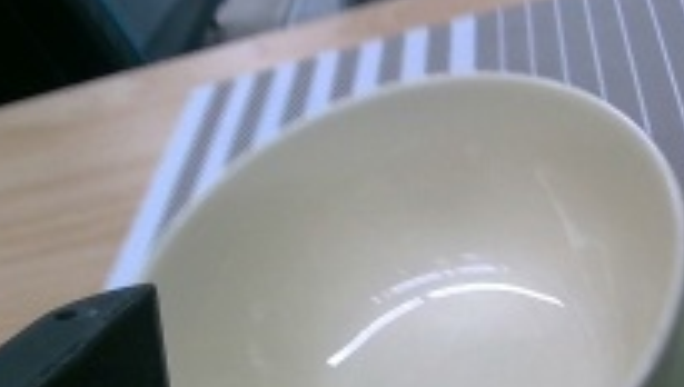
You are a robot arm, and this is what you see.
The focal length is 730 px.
(1) Please report the distance between the lens and the spot at 18,365. I need it in cm. Return JSON.
Solution: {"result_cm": 7.3}
(2) how far away is the spot at 665,335 from the camera in this shot
I need it in cm. Return JSON.
Solution: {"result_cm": 10.9}
(3) Compute the depth of the spot at 68,25 in camera coordinates. I need it in cm. Return JSON.
Solution: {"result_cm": 147.2}
(4) the depth at the spot at 225,181 in cm? Return JSON.
Solution: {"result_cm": 19.1}
(5) Camera distance of the spot at 238,311 in cm? Return JSON.
Solution: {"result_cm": 19.0}
(6) Report the depth value at the spot at 51,31. I need it in cm. Return JSON.
Solution: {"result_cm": 147.7}
